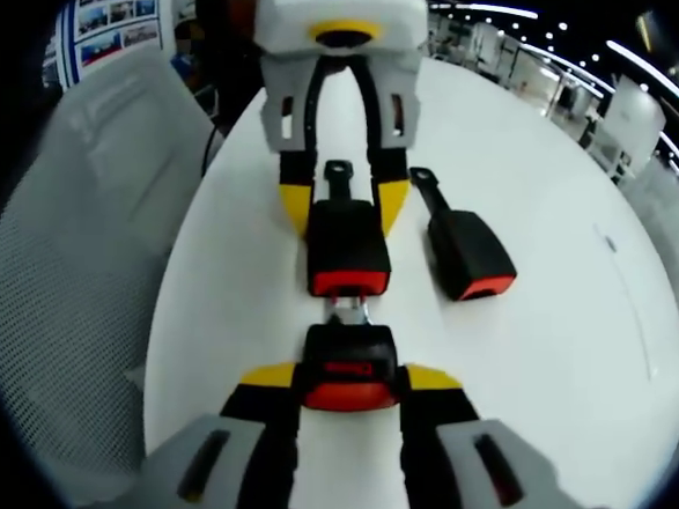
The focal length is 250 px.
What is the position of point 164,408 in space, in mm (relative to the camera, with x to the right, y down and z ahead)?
(-112, 98, 102)

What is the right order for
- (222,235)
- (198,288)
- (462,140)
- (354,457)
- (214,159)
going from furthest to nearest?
(462,140) → (214,159) → (222,235) → (198,288) → (354,457)

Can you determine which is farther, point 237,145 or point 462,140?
point 462,140

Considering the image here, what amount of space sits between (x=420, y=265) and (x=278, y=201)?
13.2 cm

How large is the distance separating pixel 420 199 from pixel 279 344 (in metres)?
0.177

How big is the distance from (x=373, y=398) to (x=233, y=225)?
0.167 metres

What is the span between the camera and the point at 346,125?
309mm

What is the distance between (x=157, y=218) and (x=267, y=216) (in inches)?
4.70

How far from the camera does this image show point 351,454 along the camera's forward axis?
101mm

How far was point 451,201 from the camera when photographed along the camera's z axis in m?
0.223

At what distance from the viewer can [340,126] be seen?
1.005ft

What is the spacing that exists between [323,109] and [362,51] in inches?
10.98

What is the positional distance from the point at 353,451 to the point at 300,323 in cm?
8.5

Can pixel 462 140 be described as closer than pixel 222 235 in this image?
No

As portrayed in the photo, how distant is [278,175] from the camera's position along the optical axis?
232mm

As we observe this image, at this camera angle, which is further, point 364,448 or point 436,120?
point 436,120

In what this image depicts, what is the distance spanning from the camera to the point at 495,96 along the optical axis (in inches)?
26.04

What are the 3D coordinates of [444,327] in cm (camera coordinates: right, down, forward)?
(7.0, 4.9, 14.7)

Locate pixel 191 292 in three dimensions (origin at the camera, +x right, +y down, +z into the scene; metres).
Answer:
(-0.108, 0.027, 0.153)

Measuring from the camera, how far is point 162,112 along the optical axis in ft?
0.603

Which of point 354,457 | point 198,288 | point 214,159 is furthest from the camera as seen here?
point 214,159

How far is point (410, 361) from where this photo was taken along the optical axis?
0.134 m

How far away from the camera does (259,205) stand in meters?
0.206
